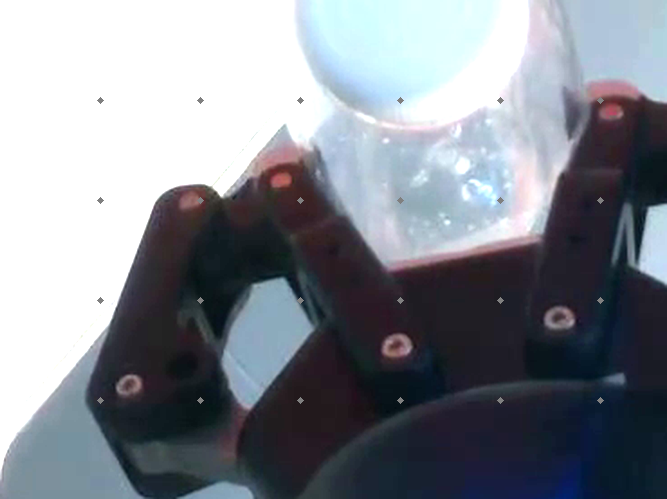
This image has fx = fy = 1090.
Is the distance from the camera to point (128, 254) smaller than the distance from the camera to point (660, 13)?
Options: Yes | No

Yes

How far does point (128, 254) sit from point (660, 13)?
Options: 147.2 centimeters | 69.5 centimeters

69.5 centimeters

